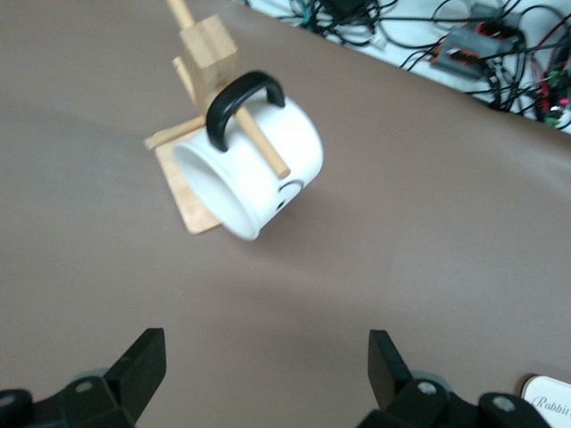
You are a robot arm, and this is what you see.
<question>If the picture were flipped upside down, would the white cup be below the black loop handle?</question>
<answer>no</answer>
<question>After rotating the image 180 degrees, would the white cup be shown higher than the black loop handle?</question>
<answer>yes</answer>
